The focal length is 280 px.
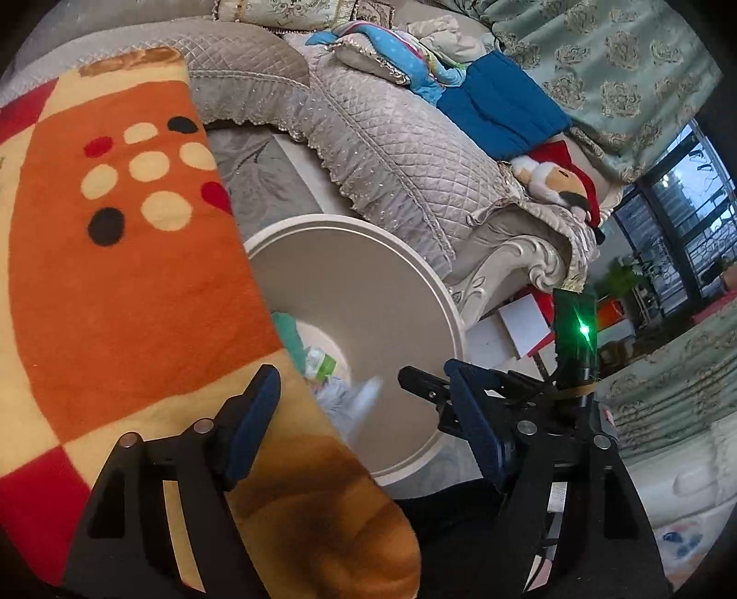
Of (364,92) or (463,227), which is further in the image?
(364,92)

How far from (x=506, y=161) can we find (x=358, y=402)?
0.89m

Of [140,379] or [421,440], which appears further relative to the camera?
[421,440]

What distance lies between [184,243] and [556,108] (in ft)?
3.79

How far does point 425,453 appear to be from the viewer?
0.745ft

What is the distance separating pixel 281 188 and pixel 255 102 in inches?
14.65

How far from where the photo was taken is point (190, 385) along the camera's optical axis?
0.354 ft

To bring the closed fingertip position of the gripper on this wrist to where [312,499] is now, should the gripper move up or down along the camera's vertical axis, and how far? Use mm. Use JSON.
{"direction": "down", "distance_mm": 59}

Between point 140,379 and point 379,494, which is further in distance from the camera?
point 379,494

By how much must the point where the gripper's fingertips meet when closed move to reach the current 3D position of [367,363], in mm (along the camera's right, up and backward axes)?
(5, -65, -318)

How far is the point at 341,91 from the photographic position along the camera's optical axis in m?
0.75

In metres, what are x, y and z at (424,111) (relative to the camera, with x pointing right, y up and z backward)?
(0.174, 0.556, -0.685)

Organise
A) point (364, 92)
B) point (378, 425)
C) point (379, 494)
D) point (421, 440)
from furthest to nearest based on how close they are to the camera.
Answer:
point (364, 92)
point (378, 425)
point (421, 440)
point (379, 494)

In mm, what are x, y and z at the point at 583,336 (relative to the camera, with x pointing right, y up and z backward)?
(127, -20, -128)

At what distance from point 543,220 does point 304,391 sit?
0.54 m

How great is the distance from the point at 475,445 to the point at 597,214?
1.06 meters

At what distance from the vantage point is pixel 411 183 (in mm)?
647

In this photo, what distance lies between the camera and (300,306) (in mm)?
426

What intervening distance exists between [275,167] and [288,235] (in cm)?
78.4

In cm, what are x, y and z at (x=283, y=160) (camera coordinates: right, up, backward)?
(-30.1, 51.8, -92.3)

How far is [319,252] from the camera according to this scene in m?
0.32

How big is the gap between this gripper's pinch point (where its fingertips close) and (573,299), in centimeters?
12.9

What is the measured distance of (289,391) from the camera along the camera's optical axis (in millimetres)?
132

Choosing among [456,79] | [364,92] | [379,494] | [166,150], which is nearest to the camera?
[379,494]

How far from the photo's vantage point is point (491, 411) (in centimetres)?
8.3

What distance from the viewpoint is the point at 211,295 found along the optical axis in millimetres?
132

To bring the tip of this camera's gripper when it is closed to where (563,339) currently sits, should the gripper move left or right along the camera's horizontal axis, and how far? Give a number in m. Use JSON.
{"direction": "right", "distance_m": 0.118}
